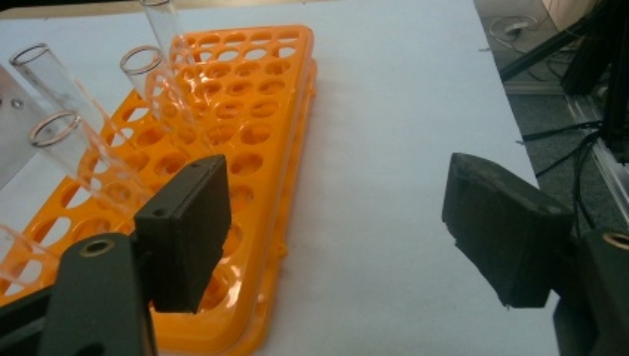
Query: At what distance from the camera does the orange rack seen at (x=238, y=149) appear? In cm, please.
Result: around 17.5 cm
Query: Camera distance of pixel (x=364, y=205)? In cm, please.
Result: around 20.0 cm
Query: what is distance of pixel (x=301, y=74) to the camera
In cm, please.
Result: around 22.1 cm
